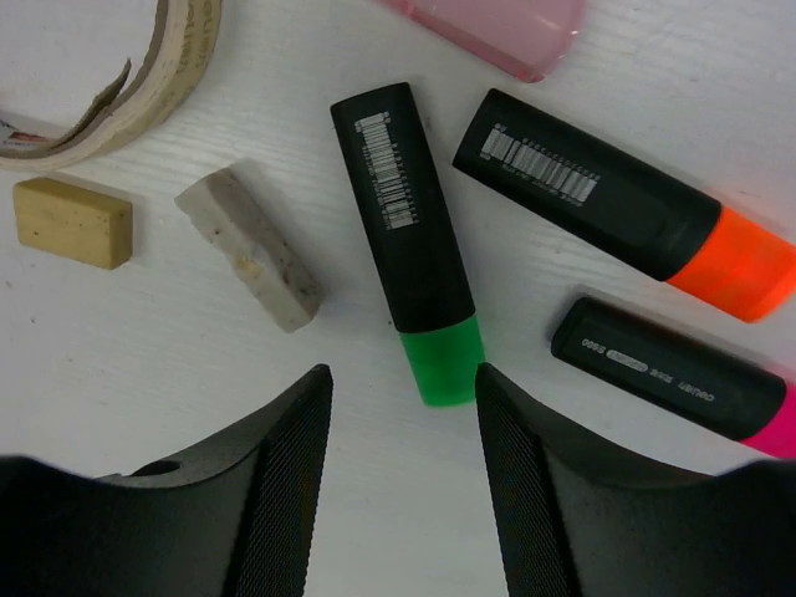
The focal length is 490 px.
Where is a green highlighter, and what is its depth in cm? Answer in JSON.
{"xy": [377, 123], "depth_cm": 13.4}
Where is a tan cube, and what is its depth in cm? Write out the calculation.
Pixel: (67, 220)
Opposite edges: (63, 255), (82, 188)
Size in pixels = √((82 − 63)² + (255 − 188)²) = 70 px
True size ≈ 2.4 cm
Depth = focal length × true size ÷ size in pixels = 490 × 2.4 ÷ 70 = 16.8 cm
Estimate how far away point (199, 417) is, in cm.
20.7
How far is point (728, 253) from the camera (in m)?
0.136
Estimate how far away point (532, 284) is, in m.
0.164
